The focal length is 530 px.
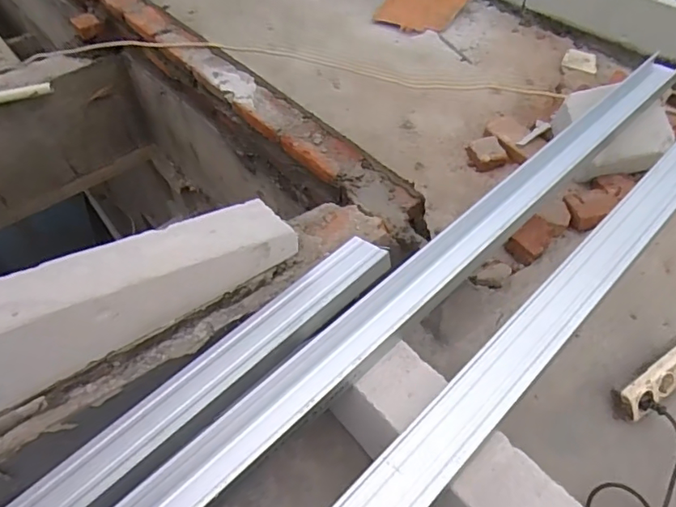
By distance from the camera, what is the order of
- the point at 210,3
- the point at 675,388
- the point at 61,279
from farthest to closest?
the point at 210,3 > the point at 675,388 > the point at 61,279

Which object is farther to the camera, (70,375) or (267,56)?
(267,56)

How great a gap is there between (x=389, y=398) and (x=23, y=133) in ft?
5.144

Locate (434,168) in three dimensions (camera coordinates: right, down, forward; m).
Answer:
(0.237, -0.207, 1.295)

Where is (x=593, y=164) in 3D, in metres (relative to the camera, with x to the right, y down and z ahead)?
(0.577, -0.202, 1.176)

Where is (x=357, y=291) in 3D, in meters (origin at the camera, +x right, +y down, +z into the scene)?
(0.030, 0.057, 0.793)

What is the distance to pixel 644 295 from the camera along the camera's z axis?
3.312 ft

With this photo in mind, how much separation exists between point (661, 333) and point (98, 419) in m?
0.949

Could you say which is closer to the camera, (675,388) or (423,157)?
(675,388)

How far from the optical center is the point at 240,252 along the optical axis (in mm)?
778

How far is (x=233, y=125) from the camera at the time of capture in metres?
1.349

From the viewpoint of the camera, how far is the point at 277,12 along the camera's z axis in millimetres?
1802

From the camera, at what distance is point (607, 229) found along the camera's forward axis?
817 mm

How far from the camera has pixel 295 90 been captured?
1.514m

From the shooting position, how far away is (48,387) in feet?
2.372

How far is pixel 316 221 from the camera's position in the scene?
0.958 metres

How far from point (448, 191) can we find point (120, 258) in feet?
2.508

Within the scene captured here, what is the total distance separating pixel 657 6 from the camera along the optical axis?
1419 millimetres

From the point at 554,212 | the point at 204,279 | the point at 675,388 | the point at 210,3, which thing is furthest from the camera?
the point at 210,3

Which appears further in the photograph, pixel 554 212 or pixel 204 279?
pixel 554 212

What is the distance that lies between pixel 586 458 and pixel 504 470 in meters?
0.288

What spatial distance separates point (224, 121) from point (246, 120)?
149 mm

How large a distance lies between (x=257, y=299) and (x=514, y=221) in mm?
438
